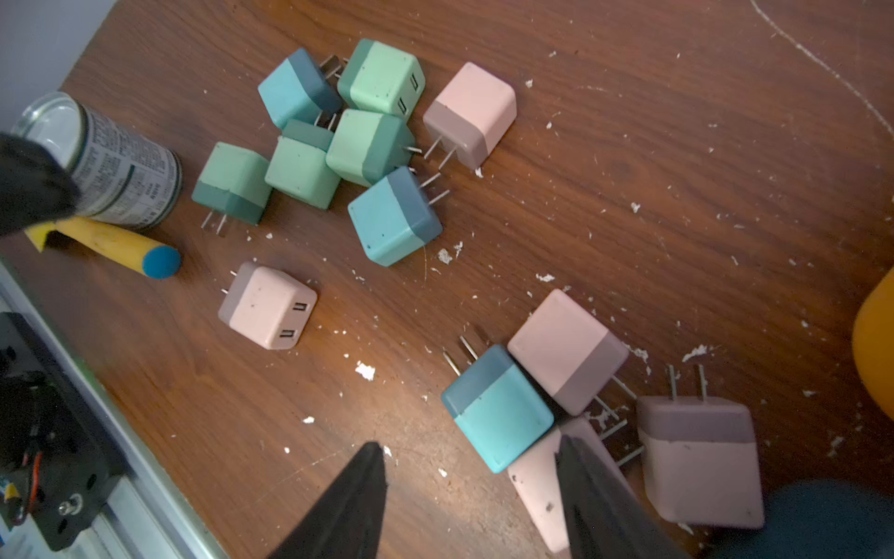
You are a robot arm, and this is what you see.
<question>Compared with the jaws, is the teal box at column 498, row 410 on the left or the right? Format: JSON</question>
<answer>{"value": "right"}</answer>
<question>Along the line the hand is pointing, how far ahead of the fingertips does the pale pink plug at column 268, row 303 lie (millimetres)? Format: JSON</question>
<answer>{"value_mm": 116}</answer>
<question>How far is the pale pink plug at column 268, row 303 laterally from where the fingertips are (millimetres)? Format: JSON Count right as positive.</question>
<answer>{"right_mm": -130}</answer>
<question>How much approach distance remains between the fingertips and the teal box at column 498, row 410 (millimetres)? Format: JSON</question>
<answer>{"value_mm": 54}</answer>
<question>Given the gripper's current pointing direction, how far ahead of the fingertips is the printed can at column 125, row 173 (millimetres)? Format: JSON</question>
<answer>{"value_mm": 185}</answer>
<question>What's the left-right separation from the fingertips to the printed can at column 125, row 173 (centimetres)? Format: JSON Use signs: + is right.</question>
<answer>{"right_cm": -26.0}</answer>
